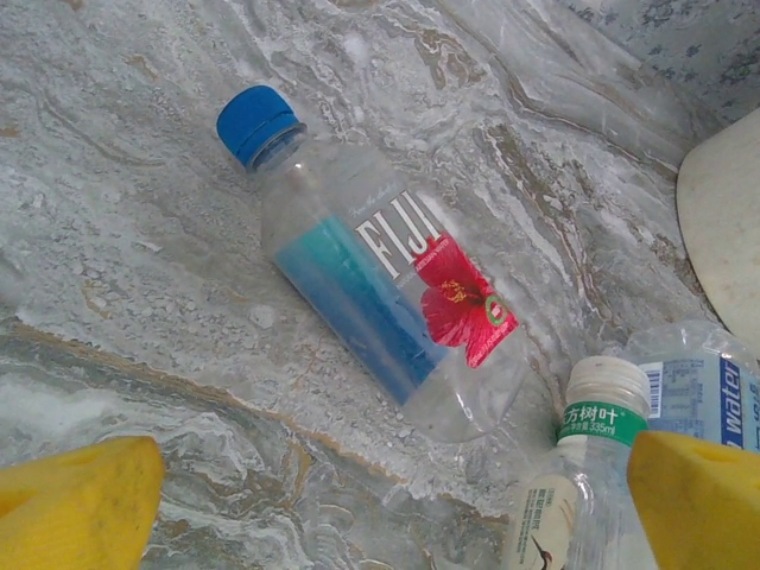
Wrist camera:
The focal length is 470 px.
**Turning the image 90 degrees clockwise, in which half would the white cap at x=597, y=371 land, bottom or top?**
bottom

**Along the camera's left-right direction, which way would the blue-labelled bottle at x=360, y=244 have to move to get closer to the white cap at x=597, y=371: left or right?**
right

